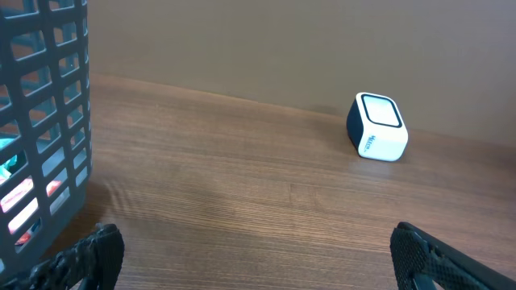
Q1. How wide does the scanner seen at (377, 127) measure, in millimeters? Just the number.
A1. 114

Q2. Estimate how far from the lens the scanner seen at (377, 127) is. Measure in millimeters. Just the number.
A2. 474

